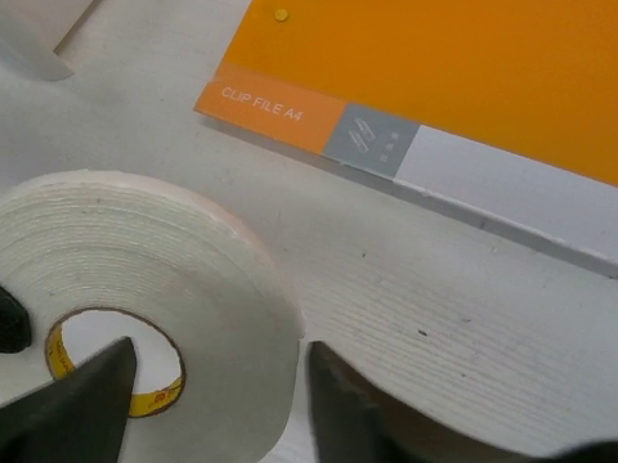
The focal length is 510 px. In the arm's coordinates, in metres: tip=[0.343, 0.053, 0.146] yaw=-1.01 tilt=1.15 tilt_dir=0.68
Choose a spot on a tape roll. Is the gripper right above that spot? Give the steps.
Tape roll: pixel (153, 251)
Where the gripper would land: (220, 353)
Gap right in the picture: about -0.006 m
Gap up in the picture: about 0.020 m
Picture right, in the arm's axes = (cos(yaw), sin(yaw)) = (cos(-1.01), sin(-1.01)) = (0.532, -0.847)
Picture up, in the arm's axes = (-sin(yaw), cos(yaw)) = (0.847, 0.532)
Move = gap right * picture right + gap up * picture up = -0.006 * (0.532, -0.847) + 0.020 * (0.847, 0.532) = (0.014, 0.016) m
Goal = tip + move = (0.343, 0.053) + (0.014, 0.016) = (0.357, 0.069) m
Length of the move = sqrt(0.014^2 + 0.016^2) = 0.021 m
Lined up (within 0.02 m)? 0.021 >= 0.02, so no
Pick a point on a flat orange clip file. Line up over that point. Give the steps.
Flat orange clip file: pixel (474, 58)
Where the gripper would land: (220, 353)
Gap right in the picture: about 0.104 m
Gap up in the picture: about 0.168 m
Picture right, in the arm's axes = (cos(yaw), sin(yaw)) = (cos(-1.01), sin(-1.01)) = (0.532, -0.847)
Picture up, in the arm's axes = (-sin(yaw), cos(yaw)) = (0.847, 0.532)
Move = gap right * picture right + gap up * picture up = 0.104 * (0.532, -0.847) + 0.168 * (0.847, 0.532) = (0.198, 0.001) m
Goal = tip + move = (0.343, 0.053) + (0.198, 0.001) = (0.541, 0.054) m
Length of the move = sqrt(0.198^2 + 0.001^2) = 0.198 m
Lined up to begin with (within 0.02 m)? 0.198 >= 0.02, so no
